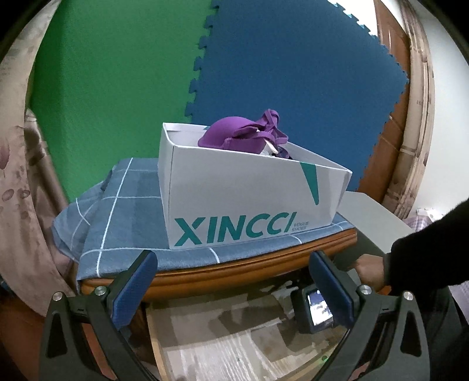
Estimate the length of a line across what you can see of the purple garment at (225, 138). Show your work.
True size ≈ 13.9 cm
Opposite edges: (197, 144), (278, 129)
Size in pixels = √((278 - 197)² + (144 - 129)²) = 82 px
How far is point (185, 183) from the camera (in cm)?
15.8
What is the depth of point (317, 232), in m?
0.285
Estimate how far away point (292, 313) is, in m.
0.359
